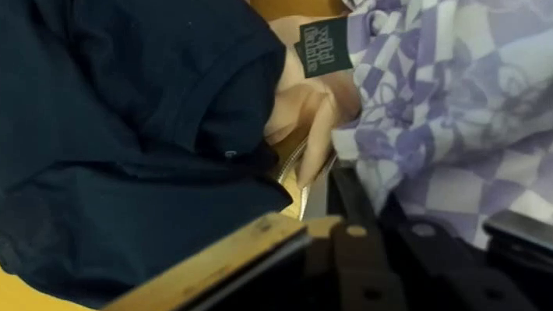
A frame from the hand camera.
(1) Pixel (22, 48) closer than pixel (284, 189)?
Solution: Yes.
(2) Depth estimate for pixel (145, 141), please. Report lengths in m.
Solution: 0.309 m.
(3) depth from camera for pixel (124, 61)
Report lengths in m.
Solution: 0.305 m.
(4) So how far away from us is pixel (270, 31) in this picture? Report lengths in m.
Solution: 0.310 m.
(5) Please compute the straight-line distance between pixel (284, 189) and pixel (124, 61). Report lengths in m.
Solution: 0.120 m.
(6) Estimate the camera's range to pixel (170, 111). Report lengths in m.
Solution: 0.311 m.
